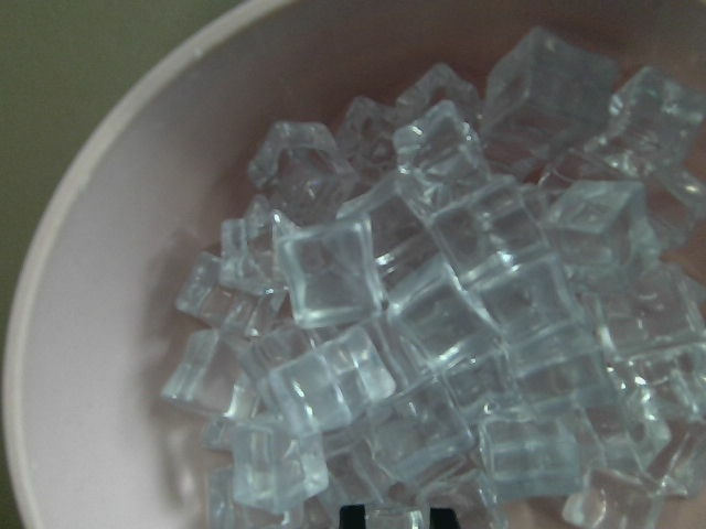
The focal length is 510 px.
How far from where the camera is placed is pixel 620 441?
0.14 m

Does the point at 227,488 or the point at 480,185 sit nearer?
the point at 480,185

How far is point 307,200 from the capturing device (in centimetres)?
14.8

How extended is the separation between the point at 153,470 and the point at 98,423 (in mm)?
28

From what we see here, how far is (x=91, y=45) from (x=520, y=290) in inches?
6.64

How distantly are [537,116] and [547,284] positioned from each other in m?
0.04

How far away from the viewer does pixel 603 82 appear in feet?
0.40

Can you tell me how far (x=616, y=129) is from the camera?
4.92 inches

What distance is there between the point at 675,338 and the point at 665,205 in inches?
1.41

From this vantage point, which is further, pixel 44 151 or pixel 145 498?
pixel 44 151

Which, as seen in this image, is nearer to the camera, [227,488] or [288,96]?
[288,96]

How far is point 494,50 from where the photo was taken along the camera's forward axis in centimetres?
12.7

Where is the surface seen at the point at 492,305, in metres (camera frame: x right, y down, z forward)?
(0.037, 0.012, 0.136)

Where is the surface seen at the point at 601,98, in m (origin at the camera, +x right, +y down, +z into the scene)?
(0.060, -0.040, 0.123)

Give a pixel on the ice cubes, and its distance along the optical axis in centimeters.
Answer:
(441, 309), 13.8 centimeters

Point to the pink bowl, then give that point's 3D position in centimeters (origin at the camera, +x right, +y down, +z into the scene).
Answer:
[99, 332], at (-6.3, 1.7, 12.6)

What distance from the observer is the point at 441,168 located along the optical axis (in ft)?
0.43

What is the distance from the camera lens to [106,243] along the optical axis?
114 millimetres

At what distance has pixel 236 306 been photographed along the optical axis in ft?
0.51
